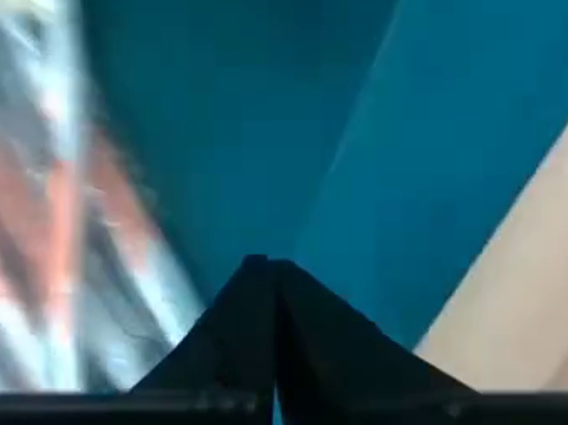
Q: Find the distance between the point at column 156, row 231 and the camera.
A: 162mm
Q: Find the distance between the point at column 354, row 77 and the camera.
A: 140mm
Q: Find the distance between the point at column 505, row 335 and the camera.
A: 193mm
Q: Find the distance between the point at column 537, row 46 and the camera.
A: 137mm
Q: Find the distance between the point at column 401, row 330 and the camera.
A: 193mm
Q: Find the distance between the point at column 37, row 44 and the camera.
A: 126mm
